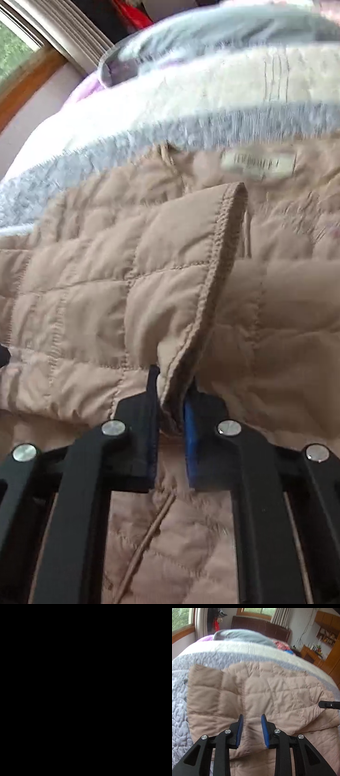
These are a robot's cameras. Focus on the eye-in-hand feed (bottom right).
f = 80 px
(1) How much distance separates the camera from the beige quilted padded jacket seen at x=259, y=690? A rough figure will do. Don't use digits.
Solution: Seventeen centimetres
(2) camera to pixel x=256, y=648 distance pls
A rough figure will do. Don't use digits.
Solution: Thirty-nine centimetres
(3) is pixel x=226, y=704 closer than 30 centimetres to the camera
Yes or no?
Solution: Yes
(4) Is pixel x=234, y=683 or pixel x=214, y=708 the nearer one?
Solution: Pixel x=214, y=708
(5) Quick one: depth of pixel x=303, y=723? A rough figure will do. Don't use digits.
Solution: Thirteen centimetres
(6) Is distance camera to pixel x=234, y=710 smaller than 28 centimetres? Yes or no?
Solution: Yes
(7) Quick one: depth of pixel x=186, y=703? A rough figure will do. Don't use digits.
Solution: Thirteen centimetres
